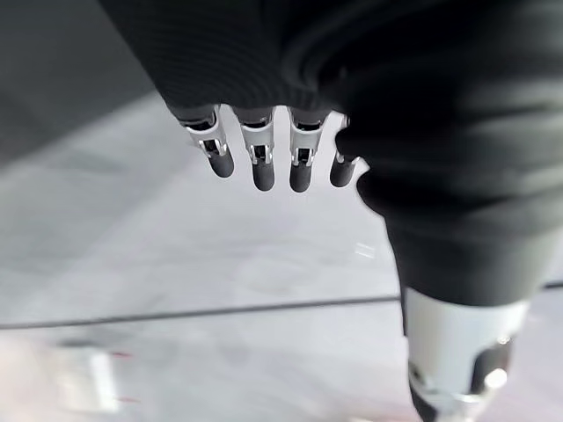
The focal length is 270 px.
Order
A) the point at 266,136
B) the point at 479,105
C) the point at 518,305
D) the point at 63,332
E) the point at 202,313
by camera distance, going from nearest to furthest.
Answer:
the point at 479,105
the point at 518,305
the point at 266,136
the point at 202,313
the point at 63,332

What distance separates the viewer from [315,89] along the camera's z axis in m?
0.066

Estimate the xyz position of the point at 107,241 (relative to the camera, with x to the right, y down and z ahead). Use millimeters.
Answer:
(-194, 15, 298)

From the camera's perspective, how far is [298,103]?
0.078 meters

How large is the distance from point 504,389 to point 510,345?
17.7 cm

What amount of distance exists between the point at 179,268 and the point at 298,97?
236mm

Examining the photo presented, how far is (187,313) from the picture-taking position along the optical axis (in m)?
0.272

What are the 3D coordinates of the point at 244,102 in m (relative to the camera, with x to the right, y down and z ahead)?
(-0.013, -0.037, 0.082)

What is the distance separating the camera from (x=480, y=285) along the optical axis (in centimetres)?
6.2

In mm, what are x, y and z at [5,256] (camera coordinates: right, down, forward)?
(-366, 38, 355)

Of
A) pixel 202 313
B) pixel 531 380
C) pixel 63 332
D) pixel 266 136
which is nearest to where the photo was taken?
pixel 266 136

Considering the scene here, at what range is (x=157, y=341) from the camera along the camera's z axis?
28.6 centimetres

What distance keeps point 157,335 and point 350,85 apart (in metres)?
0.308

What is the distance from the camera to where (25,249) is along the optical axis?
342 mm

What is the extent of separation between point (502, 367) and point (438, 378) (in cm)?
1.7

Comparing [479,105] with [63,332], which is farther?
[63,332]

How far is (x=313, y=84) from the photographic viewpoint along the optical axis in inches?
2.56

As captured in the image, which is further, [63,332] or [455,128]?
[63,332]

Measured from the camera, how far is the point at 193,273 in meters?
0.266

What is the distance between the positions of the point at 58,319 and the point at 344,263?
34.9 centimetres

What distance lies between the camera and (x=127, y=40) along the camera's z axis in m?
0.064

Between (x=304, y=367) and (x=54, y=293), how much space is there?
1.025ft
